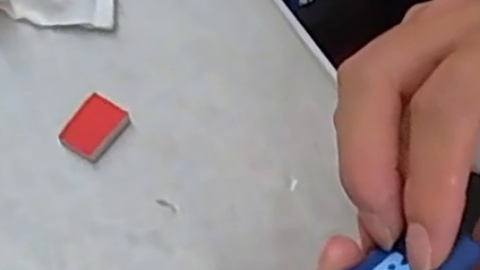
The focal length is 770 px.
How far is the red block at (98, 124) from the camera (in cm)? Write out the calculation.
Edges: (114, 102), (72, 153)
True size ≈ 2.5 cm
Apparent size = √((114 − 72)² + (153 − 102)²) = 66 px
Depth = focal length × true size / apparent size = 770 × 2.5 / 66 = 29.2 cm
